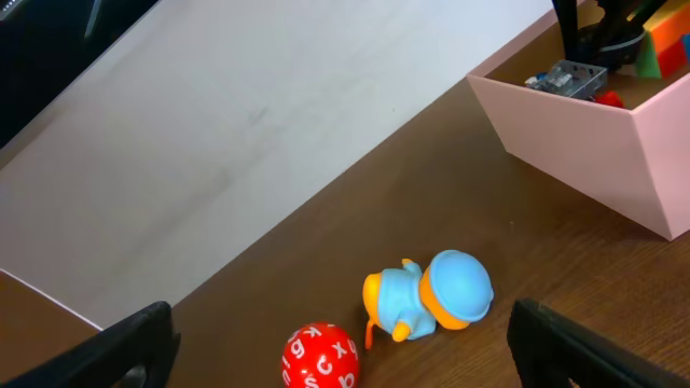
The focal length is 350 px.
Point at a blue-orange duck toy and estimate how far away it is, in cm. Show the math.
Pixel: (413, 300)
Edges: (366, 308), (489, 281)
Apparent size = √((489 − 366)² + (308 − 281)²) = 126 px
Real size ≈ 10.1 cm
Distance = focal length × real size ÷ apparent size = 350 × 10.1 ÷ 126 = 28.1 cm
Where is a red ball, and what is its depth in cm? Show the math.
Pixel: (319, 365)
Edges: (283, 355), (357, 355)
Apparent size = 357 − 283 = 74 px
Real size ≈ 5.9 cm
Distance = focal length × real size ÷ apparent size = 350 × 5.9 ÷ 74 = 27.9 cm
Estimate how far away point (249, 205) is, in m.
0.636
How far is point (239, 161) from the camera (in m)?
0.601
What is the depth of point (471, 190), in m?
0.382
